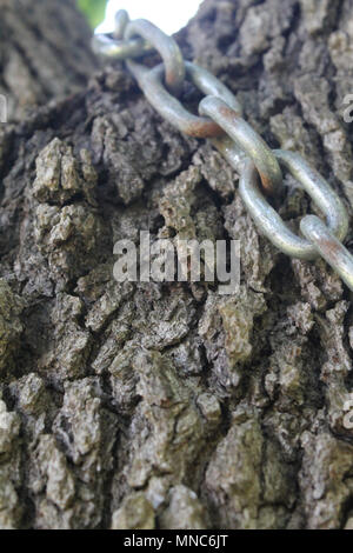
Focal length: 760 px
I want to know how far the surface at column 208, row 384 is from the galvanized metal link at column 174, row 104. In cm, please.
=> 9.5
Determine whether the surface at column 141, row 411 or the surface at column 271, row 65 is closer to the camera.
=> surface at column 141, row 411
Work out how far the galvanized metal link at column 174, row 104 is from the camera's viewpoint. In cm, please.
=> 24.7
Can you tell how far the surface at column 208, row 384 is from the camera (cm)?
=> 20.7
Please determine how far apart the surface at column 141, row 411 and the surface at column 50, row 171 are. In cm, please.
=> 8.2
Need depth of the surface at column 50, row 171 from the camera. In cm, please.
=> 23.6
